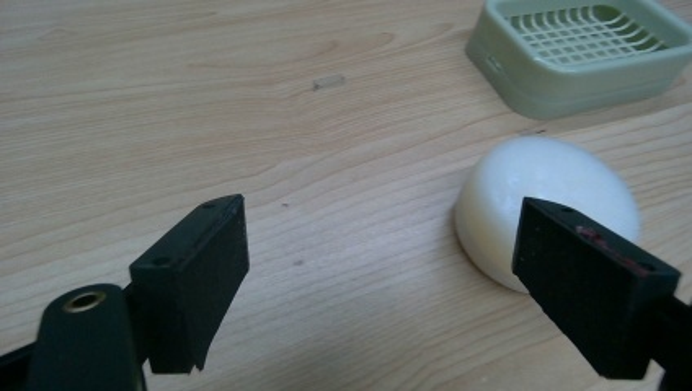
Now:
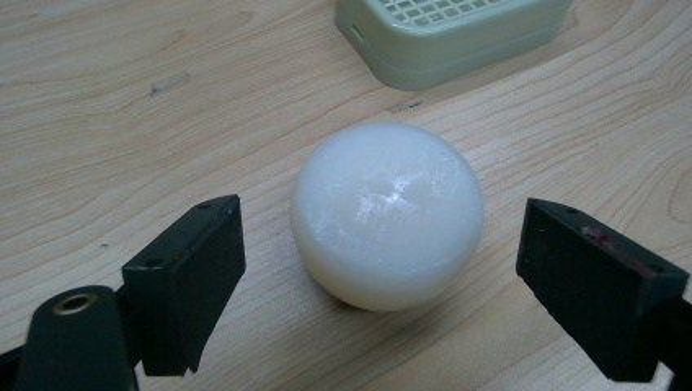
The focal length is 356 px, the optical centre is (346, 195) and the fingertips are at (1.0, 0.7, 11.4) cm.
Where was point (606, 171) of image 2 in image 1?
out of view
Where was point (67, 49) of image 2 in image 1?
[241, 43]
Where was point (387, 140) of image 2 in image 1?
[554, 151]
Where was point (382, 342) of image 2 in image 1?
[527, 321]
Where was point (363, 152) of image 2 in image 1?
[535, 157]
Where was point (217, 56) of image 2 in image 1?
[367, 66]
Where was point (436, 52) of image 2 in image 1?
[568, 89]
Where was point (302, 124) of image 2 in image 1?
[445, 133]
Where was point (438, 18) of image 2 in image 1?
[576, 59]
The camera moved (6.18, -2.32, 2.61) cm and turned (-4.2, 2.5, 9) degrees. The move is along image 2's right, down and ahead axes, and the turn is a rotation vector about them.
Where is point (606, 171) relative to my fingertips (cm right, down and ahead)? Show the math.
Match in image 1: out of view, so can't triangulate
Depth ≈ 16.4 cm
Right of the camera = (x - centre x) · depth / focal length = (606 - 346) · 16.4 / 356 = 12.0 cm
Down from the camera = (y - centre y) · depth / focal length = (171 - 195) · 16.4 / 356 = -1.1 cm
From the fingertips = (right, down, depth) - fingertips = (12.0, -1.1, 16.4) - (1.0, 0.7, 11.4) = (11.0, -1.8, 5.0) cm
Between the fingers? no
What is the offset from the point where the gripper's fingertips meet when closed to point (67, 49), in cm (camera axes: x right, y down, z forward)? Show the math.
Match in image 1: (241, 43)
Lens distortion: small
Corrected for the turn = (241, 43) rotated by (4.2, -2.5, -9) degrees = (194, 29)
Parallax in x = 194 - 67 = 127 px
Pixels from centre = 194 - 346 = -152 px
Depth = (focal length · move right - pixels from centre · move ahead) / parallax = (356 · 6.18 - (-152) · 2.61) / 127 = (2200.08 - (-396.72)) / 127 = 2596.8 / 127 = 20.4 cm
Right of the camera ≈ -16.2 cm
Down from the camera ≈ -8.6 cm
From the fingertips = (right, down, depth) - fingertips = (-16.2, -8.6, 20.4) - (1.0, 0.7, 11.4) = (-17.2, -9.3, 9.0) cm
Between the fingers? no
